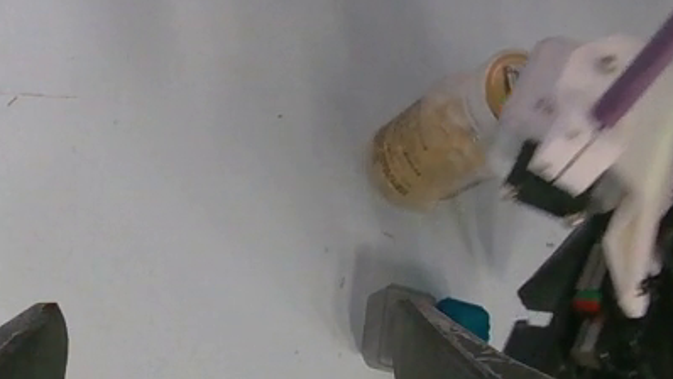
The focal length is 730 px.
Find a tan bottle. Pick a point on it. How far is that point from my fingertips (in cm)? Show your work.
Where the fingertips would meet: pixel (225, 324), depth ≈ 14.9 cm
Tan bottle: pixel (430, 144), depth ≈ 32.2 cm
Forward = object depth − fingertip depth = 32.2 − 14.9 = 17.3 cm
Right of the fingertips ≈ 8.9 cm
Down from the fingertips ≈ -5.7 cm
Distance = √(forward² + right² + down²) = √(17.3² + 8.9² + (-5.7)²) = 20.3 cm
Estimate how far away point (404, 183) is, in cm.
35.0
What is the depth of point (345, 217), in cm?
36.4
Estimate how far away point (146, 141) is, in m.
0.343
